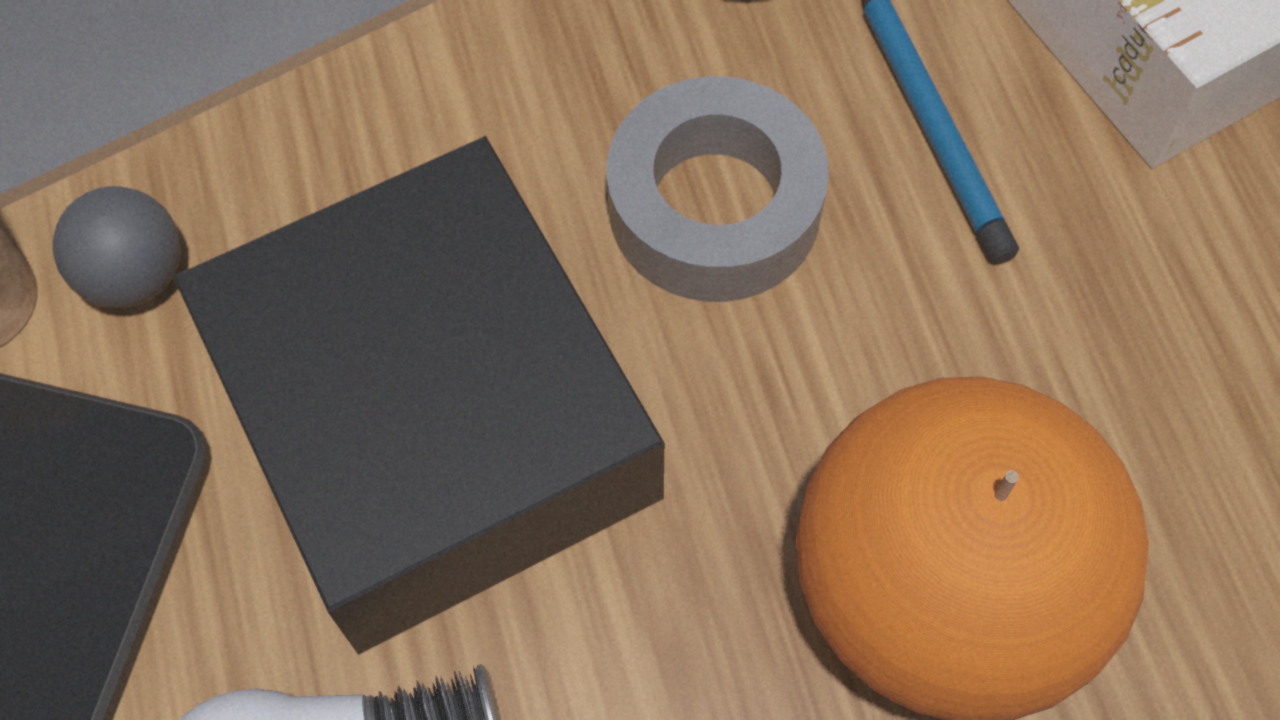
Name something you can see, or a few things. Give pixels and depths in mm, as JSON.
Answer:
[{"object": "box", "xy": [423, 392], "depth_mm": 342}, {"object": "ball", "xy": [116, 247], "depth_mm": 369}]

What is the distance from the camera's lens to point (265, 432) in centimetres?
33.8

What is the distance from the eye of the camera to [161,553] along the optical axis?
359mm

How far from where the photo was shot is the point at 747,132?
0.397 meters

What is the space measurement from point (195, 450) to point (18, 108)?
0.376 ft

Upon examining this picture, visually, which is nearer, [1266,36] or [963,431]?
[963,431]

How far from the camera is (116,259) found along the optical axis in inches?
14.55

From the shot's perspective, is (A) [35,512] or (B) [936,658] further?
(A) [35,512]

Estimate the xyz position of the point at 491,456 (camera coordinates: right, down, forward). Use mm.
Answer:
(-32, 21, 335)

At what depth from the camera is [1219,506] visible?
369mm

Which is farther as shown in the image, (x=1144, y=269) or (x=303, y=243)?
(x=1144, y=269)

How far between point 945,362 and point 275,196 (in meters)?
0.178

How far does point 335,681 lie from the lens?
0.354 metres

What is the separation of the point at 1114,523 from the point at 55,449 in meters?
0.240

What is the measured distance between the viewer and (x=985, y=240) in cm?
39.3

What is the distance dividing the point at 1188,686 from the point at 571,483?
14.8cm

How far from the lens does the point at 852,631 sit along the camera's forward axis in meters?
0.312

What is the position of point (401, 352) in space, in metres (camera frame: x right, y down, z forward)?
(-0.053, -0.002, 0.346)
